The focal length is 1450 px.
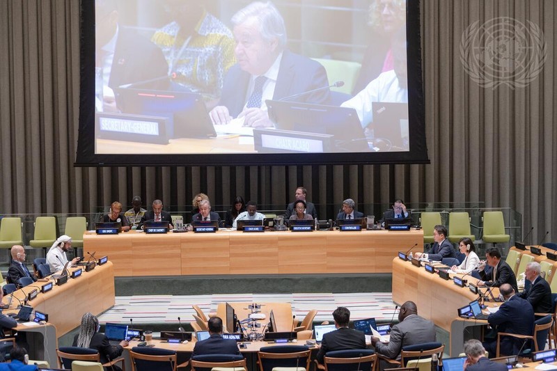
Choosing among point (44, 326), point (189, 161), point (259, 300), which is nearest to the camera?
point (44, 326)

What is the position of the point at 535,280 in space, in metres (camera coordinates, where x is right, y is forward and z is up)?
(2.91, 16.34, -1.07)

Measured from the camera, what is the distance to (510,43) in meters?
31.0

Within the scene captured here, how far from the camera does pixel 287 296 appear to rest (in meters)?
22.6

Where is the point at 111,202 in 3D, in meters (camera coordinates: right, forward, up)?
(-3.53, 30.48, -0.35)

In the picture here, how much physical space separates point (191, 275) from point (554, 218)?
1142 centimetres

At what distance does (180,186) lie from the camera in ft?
100

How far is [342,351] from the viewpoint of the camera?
1325 cm

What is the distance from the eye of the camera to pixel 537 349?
49.6 feet

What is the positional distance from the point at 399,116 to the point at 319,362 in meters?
14.4

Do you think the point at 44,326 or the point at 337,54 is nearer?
the point at 44,326

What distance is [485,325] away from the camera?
15.7 metres

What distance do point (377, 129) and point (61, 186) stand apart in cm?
710

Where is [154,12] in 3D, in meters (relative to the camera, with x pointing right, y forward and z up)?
(-2.36, 27.50, 3.30)

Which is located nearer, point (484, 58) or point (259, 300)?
point (259, 300)

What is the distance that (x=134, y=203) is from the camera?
83.6 feet

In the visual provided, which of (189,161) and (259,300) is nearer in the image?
(259,300)

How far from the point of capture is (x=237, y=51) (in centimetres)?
2752

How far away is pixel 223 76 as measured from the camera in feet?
90.4

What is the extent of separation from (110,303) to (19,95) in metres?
10.1

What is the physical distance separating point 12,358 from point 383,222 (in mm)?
12338

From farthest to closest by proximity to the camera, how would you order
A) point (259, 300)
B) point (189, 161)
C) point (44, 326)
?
1. point (189, 161)
2. point (259, 300)
3. point (44, 326)

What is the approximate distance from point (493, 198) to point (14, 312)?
666 inches
